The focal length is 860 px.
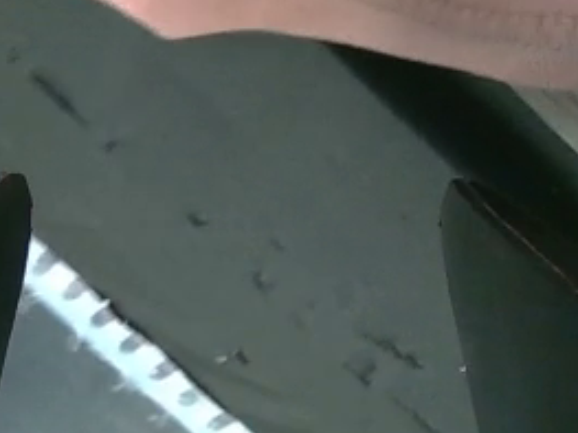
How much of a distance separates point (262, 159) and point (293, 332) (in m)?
0.050

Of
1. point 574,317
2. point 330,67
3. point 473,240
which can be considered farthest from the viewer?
point 330,67

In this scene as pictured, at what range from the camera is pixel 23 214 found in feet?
0.499

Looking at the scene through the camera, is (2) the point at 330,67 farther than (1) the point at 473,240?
Yes

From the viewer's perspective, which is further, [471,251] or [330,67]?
[330,67]

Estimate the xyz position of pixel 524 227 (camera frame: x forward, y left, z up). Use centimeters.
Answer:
(12.4, -3.3, -0.1)

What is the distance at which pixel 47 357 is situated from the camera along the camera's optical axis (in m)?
0.261

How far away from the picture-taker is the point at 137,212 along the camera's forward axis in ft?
0.689

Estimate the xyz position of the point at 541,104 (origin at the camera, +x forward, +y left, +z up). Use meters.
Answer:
(0.159, -0.047, 0.021)

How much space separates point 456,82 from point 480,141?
0.53 inches

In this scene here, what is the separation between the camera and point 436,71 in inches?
6.43

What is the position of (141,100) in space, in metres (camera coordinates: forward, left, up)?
(0.189, 0.033, 0.026)

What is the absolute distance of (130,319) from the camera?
0.771ft

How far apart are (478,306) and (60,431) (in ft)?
0.616

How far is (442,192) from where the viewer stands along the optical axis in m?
0.178

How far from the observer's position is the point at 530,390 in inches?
4.42

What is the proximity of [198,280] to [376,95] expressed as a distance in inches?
2.87

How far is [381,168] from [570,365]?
85 millimetres

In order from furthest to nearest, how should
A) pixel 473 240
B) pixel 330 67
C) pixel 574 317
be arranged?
pixel 330 67, pixel 473 240, pixel 574 317

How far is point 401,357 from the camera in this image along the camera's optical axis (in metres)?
0.208

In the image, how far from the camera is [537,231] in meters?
0.122

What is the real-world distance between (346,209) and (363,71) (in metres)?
0.034
